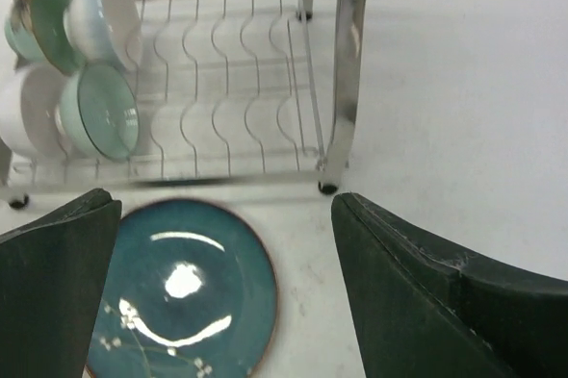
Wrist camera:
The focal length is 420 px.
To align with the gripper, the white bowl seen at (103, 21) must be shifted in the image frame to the right.
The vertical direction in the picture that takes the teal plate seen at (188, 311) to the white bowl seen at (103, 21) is up.
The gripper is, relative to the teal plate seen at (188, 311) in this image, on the right.
